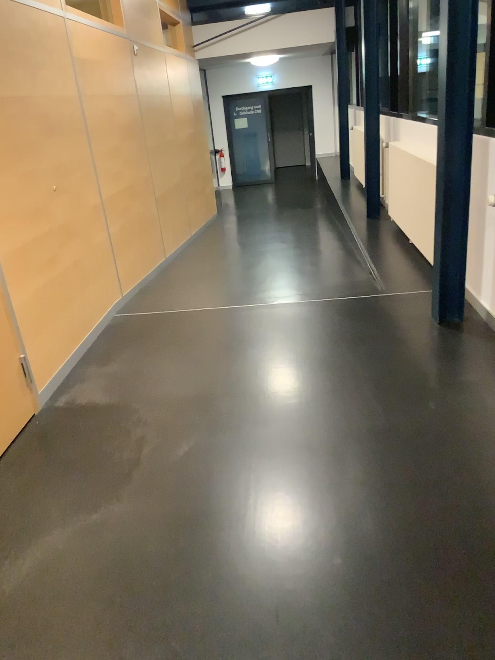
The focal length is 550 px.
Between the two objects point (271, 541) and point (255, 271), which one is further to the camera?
point (255, 271)

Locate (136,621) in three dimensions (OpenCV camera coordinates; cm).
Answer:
(-33, 89, 164)

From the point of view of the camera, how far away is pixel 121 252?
445 centimetres

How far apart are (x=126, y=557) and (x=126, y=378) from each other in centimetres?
138

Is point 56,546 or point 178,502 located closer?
point 56,546

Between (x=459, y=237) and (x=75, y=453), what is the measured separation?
7.98ft

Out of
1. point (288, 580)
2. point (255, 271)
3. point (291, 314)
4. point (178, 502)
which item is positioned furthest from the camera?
point (255, 271)

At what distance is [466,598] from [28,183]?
2.75 meters

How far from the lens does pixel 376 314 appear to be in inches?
144

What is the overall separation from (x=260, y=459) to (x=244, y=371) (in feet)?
2.68

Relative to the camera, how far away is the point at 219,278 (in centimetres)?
482

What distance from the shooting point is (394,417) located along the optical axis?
2494mm

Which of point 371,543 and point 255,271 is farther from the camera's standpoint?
point 255,271

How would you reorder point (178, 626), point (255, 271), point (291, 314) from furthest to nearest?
point (255, 271)
point (291, 314)
point (178, 626)

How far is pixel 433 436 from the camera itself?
2.34m

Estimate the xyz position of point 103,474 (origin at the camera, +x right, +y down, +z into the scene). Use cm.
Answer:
(-61, 65, 233)

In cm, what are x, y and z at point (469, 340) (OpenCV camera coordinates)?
(127, 10, 313)

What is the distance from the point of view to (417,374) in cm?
283

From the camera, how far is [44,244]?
10.1 ft

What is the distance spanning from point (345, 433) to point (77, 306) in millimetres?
1961

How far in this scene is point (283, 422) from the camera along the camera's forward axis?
2.57 m

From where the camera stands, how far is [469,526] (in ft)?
6.05

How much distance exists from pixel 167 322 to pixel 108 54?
7.84 feet
